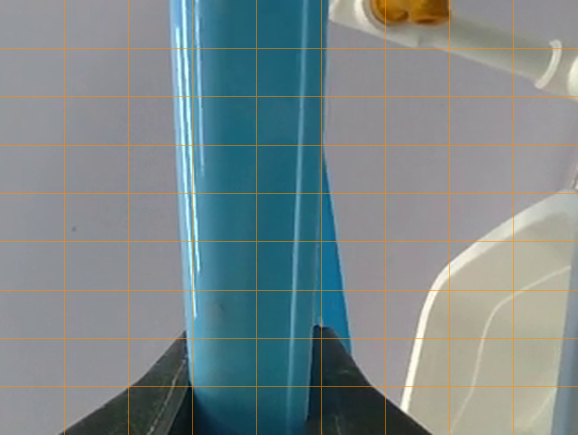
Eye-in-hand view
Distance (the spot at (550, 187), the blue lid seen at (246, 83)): 766 mm.
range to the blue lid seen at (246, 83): 85 mm.
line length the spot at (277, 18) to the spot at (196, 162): 20 mm.
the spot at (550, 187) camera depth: 789 mm.
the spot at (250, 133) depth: 86 mm.
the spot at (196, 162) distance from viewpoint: 88 mm.
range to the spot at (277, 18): 82 mm.
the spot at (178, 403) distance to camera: 98 mm.
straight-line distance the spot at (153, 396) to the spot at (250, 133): 41 mm.
